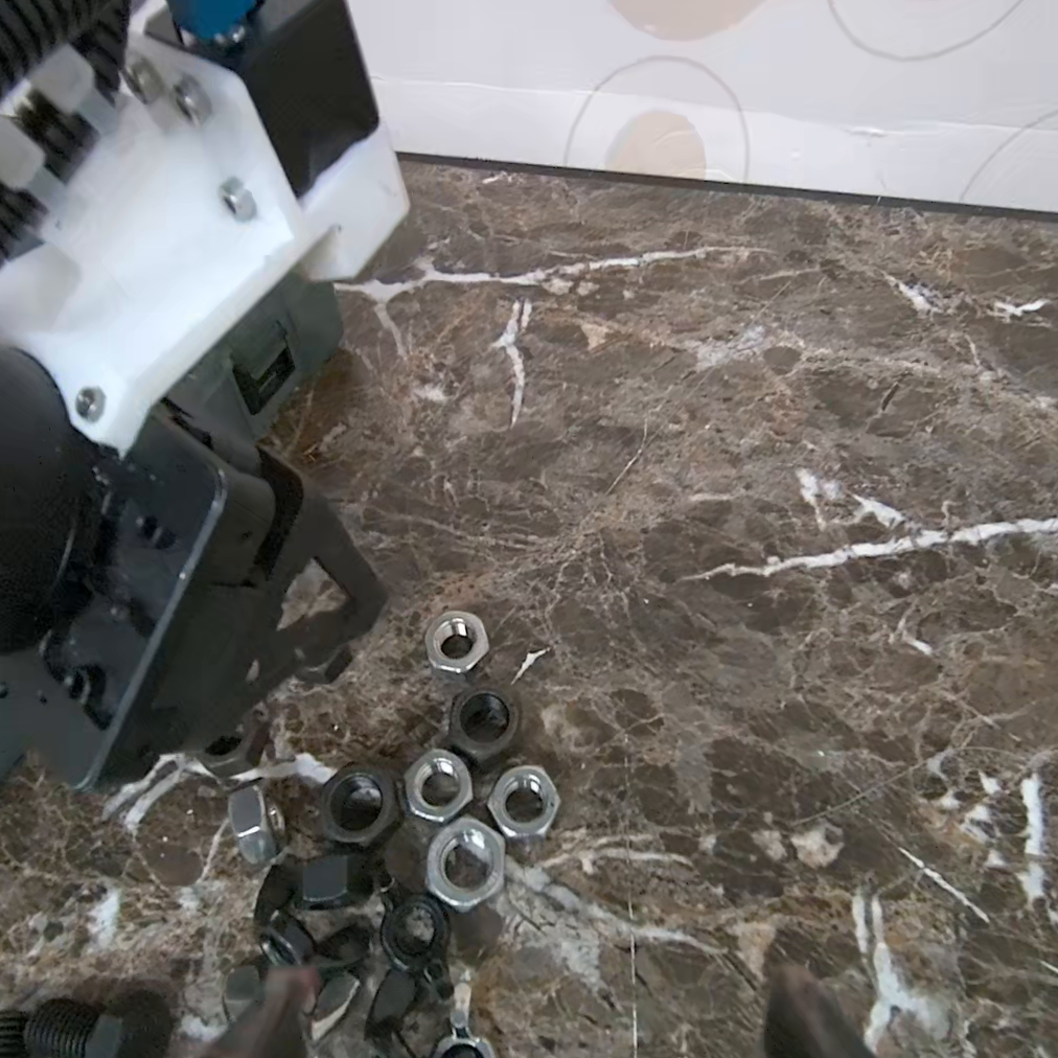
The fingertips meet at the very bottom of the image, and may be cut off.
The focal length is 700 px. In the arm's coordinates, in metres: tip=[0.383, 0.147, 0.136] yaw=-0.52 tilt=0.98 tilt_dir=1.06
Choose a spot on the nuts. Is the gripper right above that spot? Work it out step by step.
Nuts: pixel (455, 801)
Where the gripper would land: (540, 1033)
Error right in the image ≈ -0.026 m
Error up in the image ≈ 0.060 m
Image right, in the arm's axes = (cos(yaw), sin(yaw)) = (cos(-0.52), sin(-0.52)) = (0.868, -0.497)
Image up, in the arm's axes = (-sin(yaw), cos(yaw)) = (0.497, 0.868)
Move = error right × image right + error up × image up = -0.026 × (0.868, -0.497) + 0.060 × (0.497, 0.868) = (0.007, 0.065) m
Goal = tip + move = (0.383, 0.147) + (0.007, 0.065) = (0.390, 0.212) m
Length of the move = √(0.007² + 0.065²) = 0.065 m
Lined up (within 0.02 m)? 0.065 ≥ 0.02, so no
